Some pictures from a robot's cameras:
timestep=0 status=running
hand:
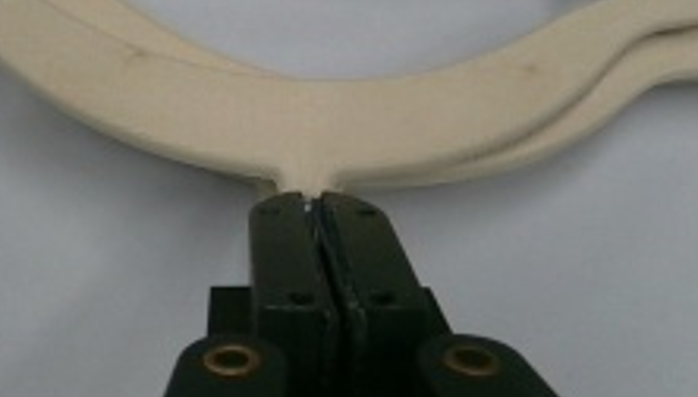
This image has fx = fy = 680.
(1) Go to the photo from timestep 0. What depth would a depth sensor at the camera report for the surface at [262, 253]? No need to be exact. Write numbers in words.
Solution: Nine centimetres
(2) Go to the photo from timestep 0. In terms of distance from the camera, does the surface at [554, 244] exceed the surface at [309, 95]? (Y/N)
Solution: Y
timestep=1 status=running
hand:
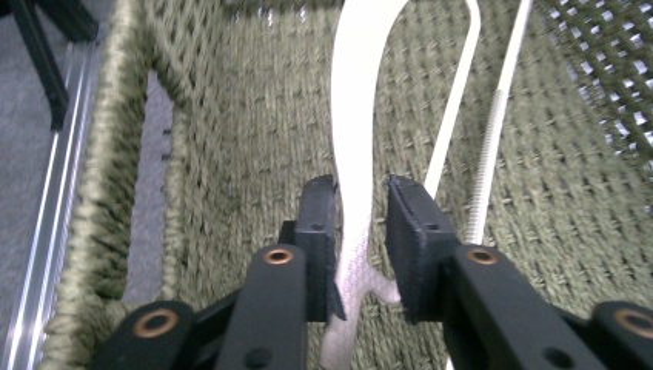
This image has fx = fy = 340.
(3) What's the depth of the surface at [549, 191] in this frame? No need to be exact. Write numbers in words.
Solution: Twenty centimetres
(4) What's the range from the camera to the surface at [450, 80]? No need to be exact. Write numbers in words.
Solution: Twenty-three centimetres
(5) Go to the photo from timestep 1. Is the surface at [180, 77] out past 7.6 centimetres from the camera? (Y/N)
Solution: Y
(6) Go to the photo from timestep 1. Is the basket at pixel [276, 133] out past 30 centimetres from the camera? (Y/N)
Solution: N
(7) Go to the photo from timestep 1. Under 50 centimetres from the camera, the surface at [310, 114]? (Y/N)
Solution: Y
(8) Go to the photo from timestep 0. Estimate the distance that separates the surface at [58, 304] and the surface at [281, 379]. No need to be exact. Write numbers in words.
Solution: Six centimetres
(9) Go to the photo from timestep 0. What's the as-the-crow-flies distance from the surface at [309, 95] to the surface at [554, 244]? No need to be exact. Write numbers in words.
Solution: Six centimetres
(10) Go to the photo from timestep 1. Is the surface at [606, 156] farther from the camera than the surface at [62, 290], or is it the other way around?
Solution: The surface at [606, 156]
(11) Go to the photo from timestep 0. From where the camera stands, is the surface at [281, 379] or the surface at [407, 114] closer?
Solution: The surface at [281, 379]
